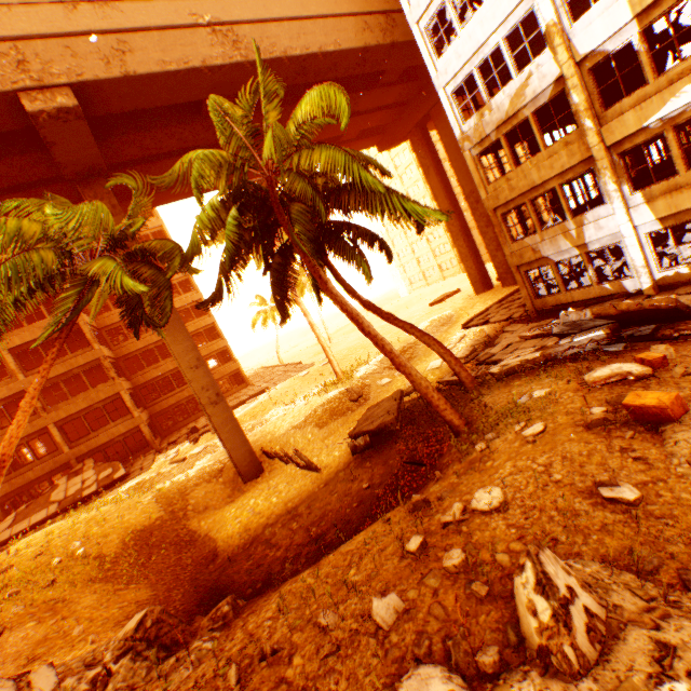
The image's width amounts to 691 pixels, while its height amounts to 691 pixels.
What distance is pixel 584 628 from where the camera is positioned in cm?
315

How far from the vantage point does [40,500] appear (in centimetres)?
2277

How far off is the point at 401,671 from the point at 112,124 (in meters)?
21.9

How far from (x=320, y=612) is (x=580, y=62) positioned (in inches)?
681

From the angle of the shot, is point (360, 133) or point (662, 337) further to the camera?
point (360, 133)

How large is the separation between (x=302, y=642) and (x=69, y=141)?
18447 millimetres

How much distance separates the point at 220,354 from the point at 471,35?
1741 inches

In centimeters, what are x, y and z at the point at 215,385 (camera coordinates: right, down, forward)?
(-654, 203, 1736)

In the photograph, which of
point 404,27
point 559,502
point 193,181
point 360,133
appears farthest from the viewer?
point 360,133

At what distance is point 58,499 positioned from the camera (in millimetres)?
22312

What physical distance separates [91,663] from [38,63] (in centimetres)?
1796

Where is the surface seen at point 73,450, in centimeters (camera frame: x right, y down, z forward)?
(-2003, 776, 2548)

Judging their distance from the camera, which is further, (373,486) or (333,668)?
(373,486)

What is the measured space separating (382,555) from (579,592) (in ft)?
9.47

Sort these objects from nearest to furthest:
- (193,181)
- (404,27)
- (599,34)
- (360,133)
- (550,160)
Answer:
(193,181), (599,34), (550,160), (404,27), (360,133)

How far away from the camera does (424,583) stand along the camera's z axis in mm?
4465

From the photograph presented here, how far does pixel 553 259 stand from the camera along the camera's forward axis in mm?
15648

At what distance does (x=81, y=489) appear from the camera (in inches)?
898

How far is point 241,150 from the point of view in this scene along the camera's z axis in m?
10.2

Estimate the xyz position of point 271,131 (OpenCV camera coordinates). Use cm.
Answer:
(-184, -534, 860)

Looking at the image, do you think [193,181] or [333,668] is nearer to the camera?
[333,668]

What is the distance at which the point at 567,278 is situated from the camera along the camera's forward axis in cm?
1886

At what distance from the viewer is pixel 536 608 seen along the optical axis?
10.9 feet
